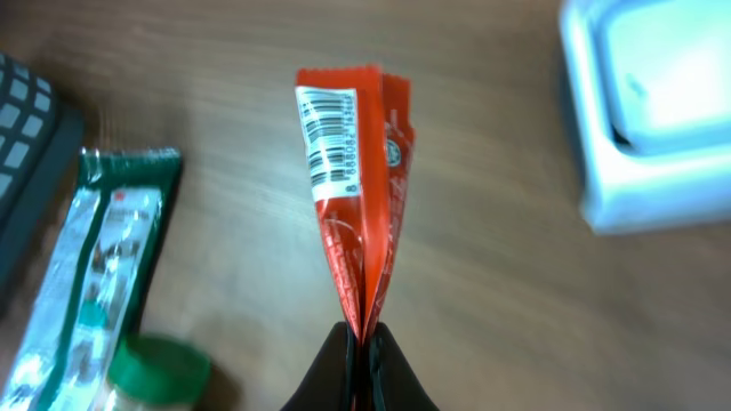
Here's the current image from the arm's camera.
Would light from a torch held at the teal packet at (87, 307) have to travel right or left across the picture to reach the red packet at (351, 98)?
right
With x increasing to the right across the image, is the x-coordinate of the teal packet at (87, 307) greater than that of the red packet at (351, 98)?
no
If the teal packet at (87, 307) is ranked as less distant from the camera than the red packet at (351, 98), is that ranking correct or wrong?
wrong
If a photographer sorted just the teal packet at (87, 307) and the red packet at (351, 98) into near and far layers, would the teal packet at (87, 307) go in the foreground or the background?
the background
